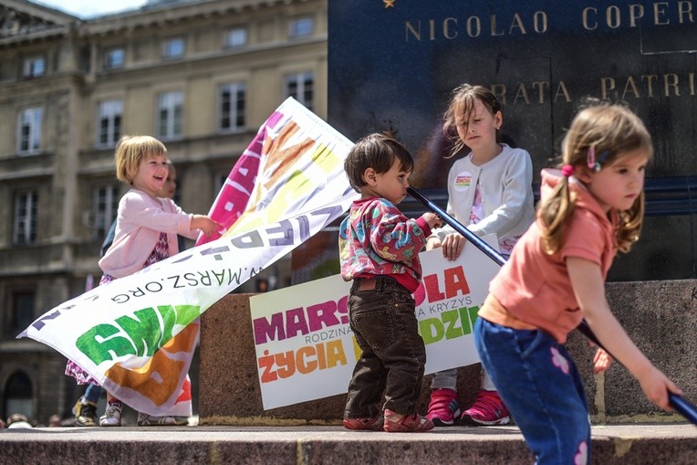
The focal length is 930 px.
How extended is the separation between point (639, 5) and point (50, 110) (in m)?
29.6

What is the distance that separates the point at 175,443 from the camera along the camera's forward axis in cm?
331

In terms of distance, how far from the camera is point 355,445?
3.17 metres

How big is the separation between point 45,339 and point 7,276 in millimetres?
29093

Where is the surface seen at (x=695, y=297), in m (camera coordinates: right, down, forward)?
(1.50, 0.28, 4.04)

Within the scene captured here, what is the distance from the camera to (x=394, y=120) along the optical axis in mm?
5180

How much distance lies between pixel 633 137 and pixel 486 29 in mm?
2809

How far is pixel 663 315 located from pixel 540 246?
1751mm

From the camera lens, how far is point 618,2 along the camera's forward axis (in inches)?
199

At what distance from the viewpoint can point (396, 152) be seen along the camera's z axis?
12.5ft

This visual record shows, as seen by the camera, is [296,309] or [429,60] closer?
[296,309]

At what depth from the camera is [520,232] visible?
165 inches

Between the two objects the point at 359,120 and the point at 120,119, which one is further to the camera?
the point at 120,119

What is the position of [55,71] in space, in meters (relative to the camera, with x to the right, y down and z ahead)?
(-10.05, -5.50, 32.00)

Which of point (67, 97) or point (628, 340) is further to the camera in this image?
point (67, 97)

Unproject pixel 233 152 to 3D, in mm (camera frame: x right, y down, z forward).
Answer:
(-3537, -2460, 28625)

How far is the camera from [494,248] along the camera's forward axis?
402 cm

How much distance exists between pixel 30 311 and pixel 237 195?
28.0m

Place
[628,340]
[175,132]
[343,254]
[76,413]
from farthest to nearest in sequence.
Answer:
[175,132] > [76,413] > [343,254] > [628,340]

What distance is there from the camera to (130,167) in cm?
507

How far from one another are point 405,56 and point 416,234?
187cm

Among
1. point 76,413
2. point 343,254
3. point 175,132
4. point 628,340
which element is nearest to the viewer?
point 628,340

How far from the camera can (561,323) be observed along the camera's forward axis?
8.62 ft
